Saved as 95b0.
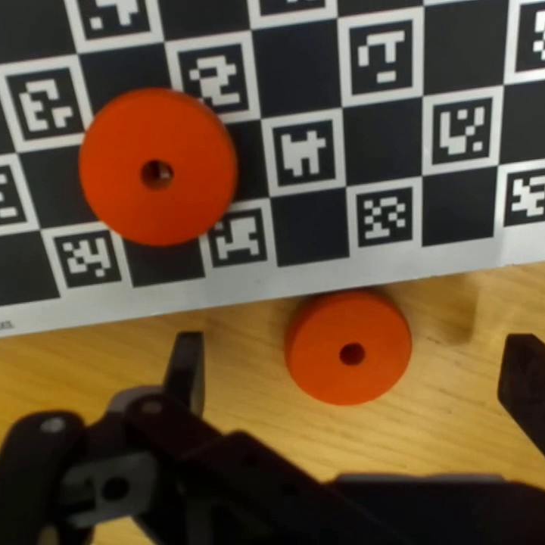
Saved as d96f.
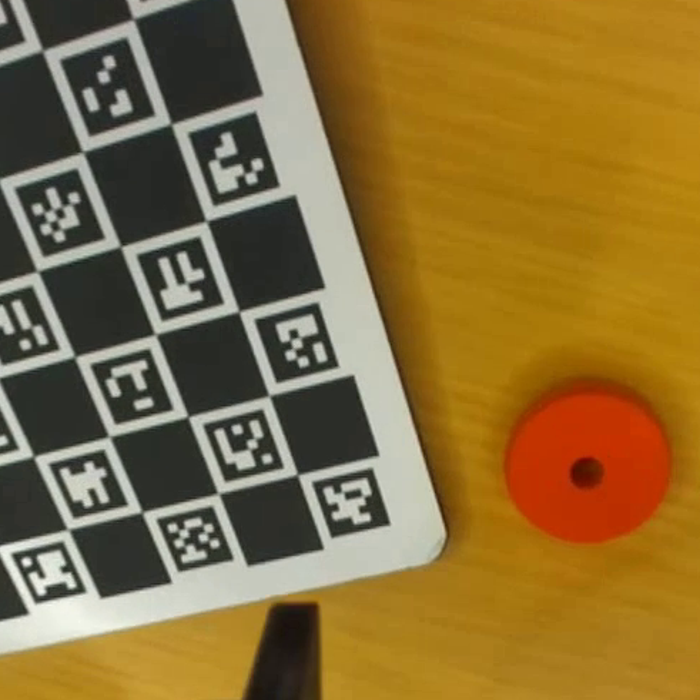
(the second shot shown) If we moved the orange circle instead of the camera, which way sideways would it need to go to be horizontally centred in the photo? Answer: left
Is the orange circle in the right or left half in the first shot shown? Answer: left
